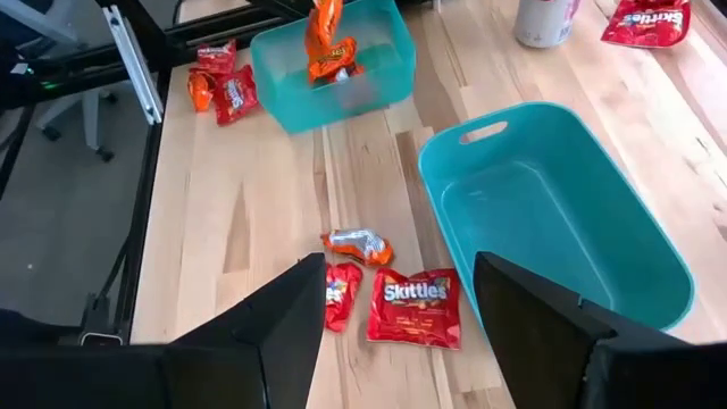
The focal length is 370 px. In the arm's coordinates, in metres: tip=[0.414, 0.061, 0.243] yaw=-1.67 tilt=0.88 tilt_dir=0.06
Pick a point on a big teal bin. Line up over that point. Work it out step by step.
Big teal bin: at (545, 216)
Where the gripper would land: (438, 360)
Offset right in the picture ≈ 0.115 m
Offset up in the picture ≈ 0.128 m
Picture right, in the arm's axes = (cos(yaw), sin(yaw)) = (cos(-1.67), sin(-1.67)) = (-0.099, -0.995)
Picture up, in the arm's axes = (-sin(yaw), cos(yaw)) = (0.995, -0.099)
Move = offset right × picture right + offset up × picture up = 0.115 × (-0.099, -0.995) + 0.128 × (0.995, -0.099) = (0.116, -0.127) m
Target = tip + move = (0.414, 0.061) + (0.116, -0.127) = (0.530, -0.066) m
Distance to move = √(0.116² + (-0.127)²) = 0.172 m
Lined up before the move (within 0.02 m)? 0.172 ≥ 0.02, so no
